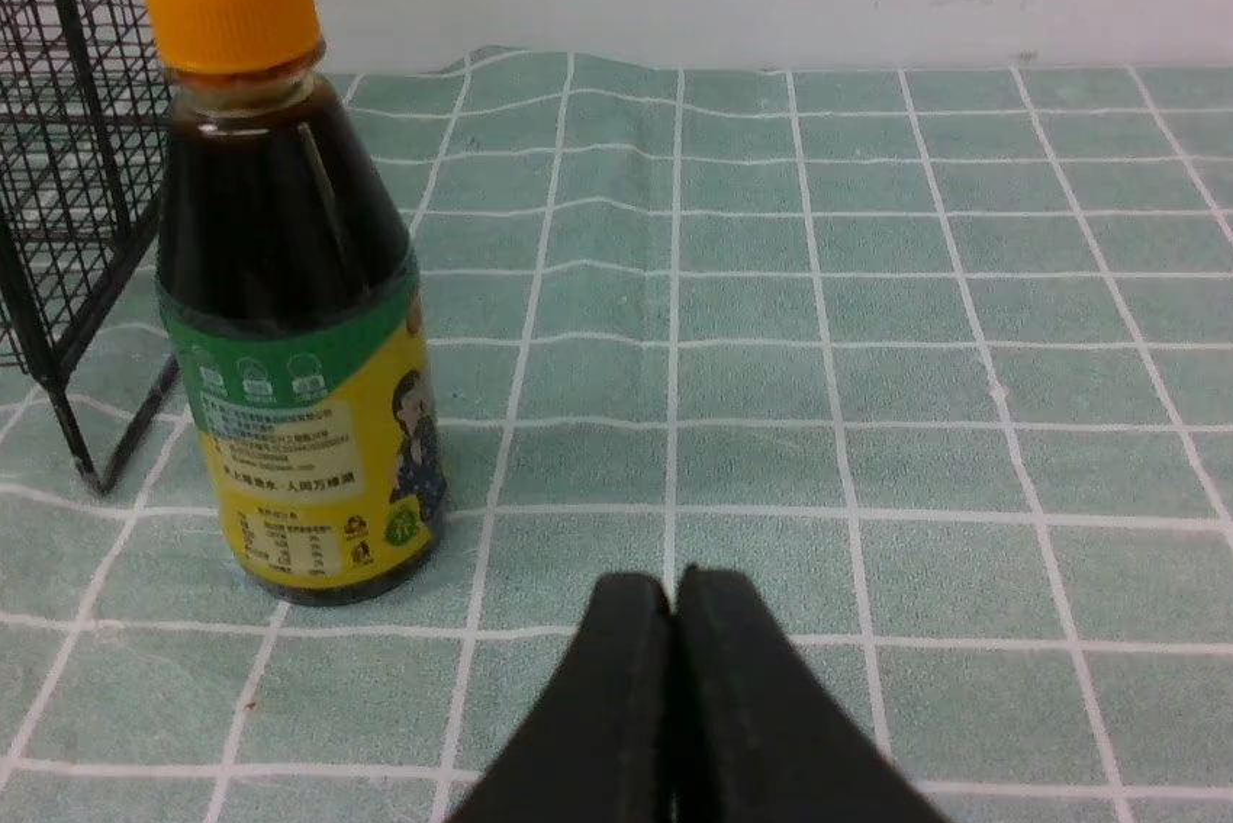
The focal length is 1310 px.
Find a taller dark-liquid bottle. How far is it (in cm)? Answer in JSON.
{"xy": [292, 261], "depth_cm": 26.8}
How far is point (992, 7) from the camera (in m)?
0.571
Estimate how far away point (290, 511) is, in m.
0.300
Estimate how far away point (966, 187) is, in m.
0.495
